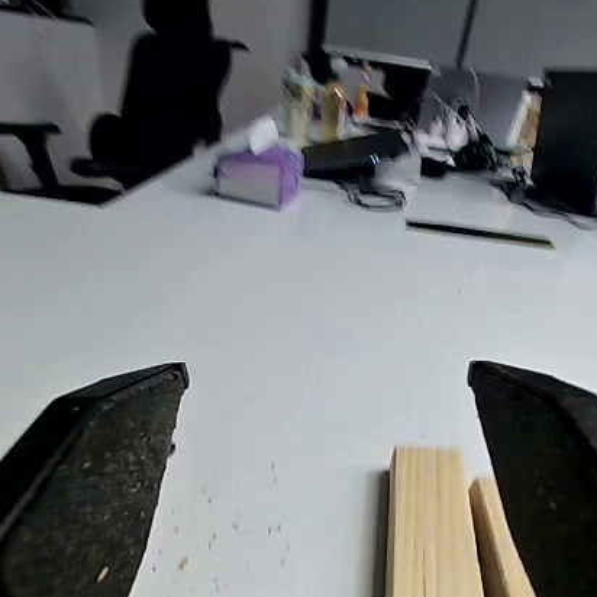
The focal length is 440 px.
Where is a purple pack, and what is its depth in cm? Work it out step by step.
Position in the image: (264, 178)
Edge pixels: (252, 201), (263, 151)
Apparent size = √((263 - 252)² + (201 - 151)²) = 51 px
Actual size ≈ 7.1 cm
Distance = focal length × actual size / apparent size = 440 × 7.1 / 51 = 61.3 cm
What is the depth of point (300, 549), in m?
0.192
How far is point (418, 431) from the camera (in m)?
0.271
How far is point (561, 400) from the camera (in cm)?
6.9
